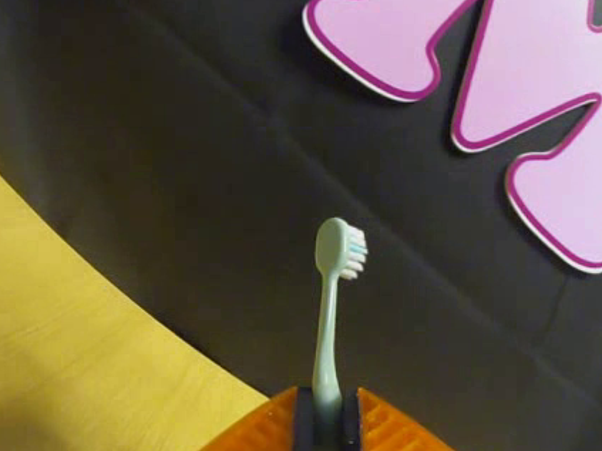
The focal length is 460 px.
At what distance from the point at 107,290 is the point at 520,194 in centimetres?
43.0

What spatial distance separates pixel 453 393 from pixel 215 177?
33.7 centimetres

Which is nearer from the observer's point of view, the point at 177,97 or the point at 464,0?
the point at 464,0

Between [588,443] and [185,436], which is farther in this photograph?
[588,443]

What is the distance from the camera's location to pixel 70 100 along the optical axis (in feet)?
1.319

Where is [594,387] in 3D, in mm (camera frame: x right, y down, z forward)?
(315, 211, 397)

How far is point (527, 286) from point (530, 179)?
11.3cm

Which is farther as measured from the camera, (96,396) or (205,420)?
(205,420)

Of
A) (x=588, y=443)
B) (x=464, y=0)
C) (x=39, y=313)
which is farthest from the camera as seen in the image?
(x=588, y=443)

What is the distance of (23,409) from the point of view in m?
0.248

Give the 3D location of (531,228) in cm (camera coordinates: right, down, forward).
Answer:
(19.7, 0.5, 35.7)

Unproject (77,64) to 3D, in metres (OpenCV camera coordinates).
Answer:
(-0.223, -0.173, 0.383)

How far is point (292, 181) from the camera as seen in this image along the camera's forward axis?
1.250 feet

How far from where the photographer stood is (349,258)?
171mm

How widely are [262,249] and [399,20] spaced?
0.252m

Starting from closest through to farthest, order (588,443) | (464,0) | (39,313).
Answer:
(464,0)
(39,313)
(588,443)

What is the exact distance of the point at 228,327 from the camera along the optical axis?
462 mm

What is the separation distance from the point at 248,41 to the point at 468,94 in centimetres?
18.4

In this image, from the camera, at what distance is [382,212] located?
376 mm

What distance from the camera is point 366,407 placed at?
0.117m

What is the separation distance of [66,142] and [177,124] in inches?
5.60

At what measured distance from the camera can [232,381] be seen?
1.590 feet

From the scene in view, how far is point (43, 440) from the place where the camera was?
9.46 inches
